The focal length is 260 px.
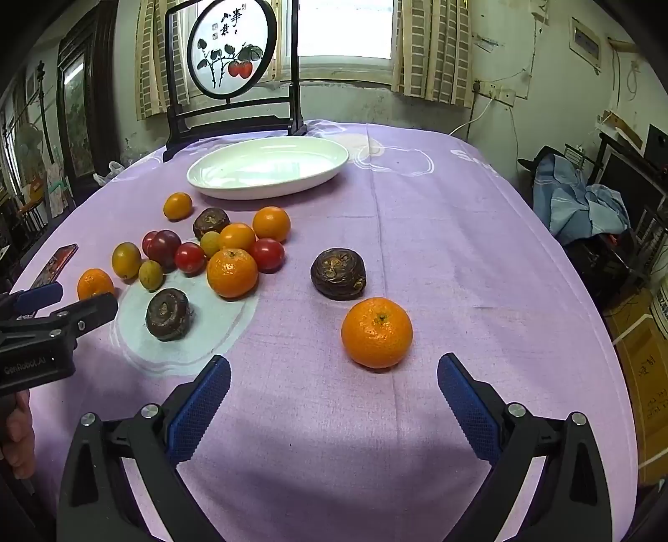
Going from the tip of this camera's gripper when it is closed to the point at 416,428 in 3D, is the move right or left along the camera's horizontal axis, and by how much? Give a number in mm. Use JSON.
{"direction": "right", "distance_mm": 48}

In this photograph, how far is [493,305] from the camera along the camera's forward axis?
194 mm

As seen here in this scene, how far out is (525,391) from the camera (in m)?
0.139

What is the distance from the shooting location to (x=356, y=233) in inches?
10.57

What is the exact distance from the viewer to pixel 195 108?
96.4 centimetres

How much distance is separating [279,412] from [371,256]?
16.1cm

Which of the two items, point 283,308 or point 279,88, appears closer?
point 283,308

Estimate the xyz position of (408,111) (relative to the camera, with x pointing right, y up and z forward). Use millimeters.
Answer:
(335, 790, 943)

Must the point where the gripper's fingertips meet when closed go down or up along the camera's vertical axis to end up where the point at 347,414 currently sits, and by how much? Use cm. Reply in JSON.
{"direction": "down", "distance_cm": 4.1}

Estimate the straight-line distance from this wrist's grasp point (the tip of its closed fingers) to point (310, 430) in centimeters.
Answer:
5.1

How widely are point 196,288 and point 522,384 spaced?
0.925 ft

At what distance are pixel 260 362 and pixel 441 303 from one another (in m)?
0.147

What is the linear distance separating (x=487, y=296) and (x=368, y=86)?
1.120m

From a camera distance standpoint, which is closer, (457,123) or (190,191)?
(190,191)

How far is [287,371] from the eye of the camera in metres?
0.160

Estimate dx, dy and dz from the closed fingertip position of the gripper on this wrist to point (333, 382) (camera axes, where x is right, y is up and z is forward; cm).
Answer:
(-0.2, -2.6, 2.7)

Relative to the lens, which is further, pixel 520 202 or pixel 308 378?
pixel 520 202

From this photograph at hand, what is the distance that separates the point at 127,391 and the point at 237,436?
98 millimetres

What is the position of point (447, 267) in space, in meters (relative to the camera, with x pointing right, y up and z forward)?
(0.107, 0.016, 0.228)

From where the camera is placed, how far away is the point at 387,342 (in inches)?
5.68

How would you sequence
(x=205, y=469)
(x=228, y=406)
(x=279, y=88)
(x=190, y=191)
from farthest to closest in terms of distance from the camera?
(x=279, y=88) → (x=190, y=191) → (x=228, y=406) → (x=205, y=469)

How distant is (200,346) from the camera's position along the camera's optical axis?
0.170 meters

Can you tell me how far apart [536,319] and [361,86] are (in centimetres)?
115.3

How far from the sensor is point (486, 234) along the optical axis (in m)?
0.270

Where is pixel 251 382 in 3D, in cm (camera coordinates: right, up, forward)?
(-5.5, -6.4, 15.3)

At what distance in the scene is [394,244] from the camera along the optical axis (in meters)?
0.254

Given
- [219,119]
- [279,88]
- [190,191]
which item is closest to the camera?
[190,191]
